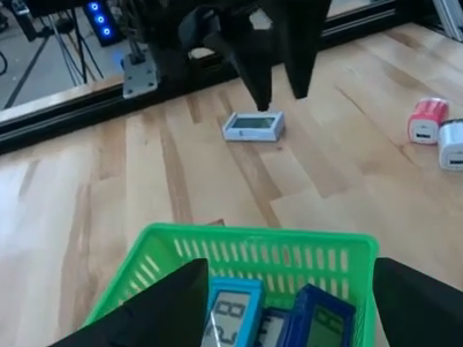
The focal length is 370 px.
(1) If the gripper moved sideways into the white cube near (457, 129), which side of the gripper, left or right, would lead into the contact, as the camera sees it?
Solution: right
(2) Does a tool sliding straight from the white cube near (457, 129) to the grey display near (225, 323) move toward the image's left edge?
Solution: yes
